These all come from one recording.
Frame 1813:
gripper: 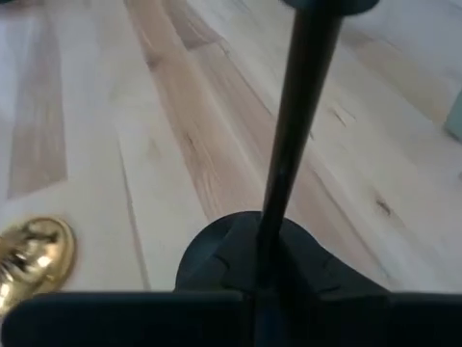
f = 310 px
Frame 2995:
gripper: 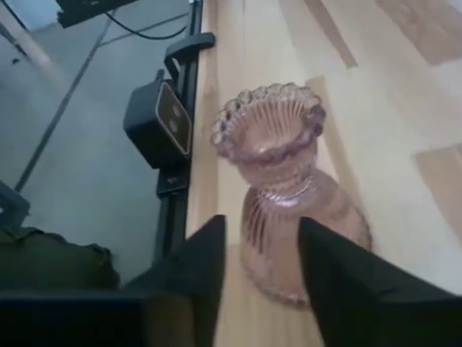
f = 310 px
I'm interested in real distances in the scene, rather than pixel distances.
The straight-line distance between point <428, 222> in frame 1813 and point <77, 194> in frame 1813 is 23 cm.
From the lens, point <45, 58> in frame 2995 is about 300 cm away.
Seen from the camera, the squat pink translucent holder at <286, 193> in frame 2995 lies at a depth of 11 cm.
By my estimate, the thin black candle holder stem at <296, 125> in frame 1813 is 6 cm from the camera.
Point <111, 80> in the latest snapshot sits 225 cm from the camera.
